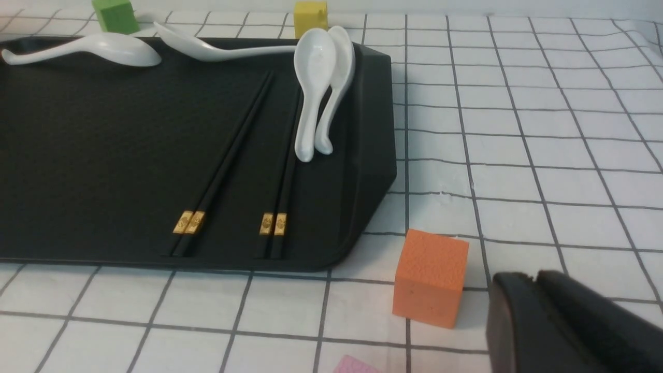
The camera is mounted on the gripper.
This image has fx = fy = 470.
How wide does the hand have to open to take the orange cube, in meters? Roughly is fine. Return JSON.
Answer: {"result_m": 0.03}
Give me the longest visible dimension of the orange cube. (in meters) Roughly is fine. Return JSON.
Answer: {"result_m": 0.05}
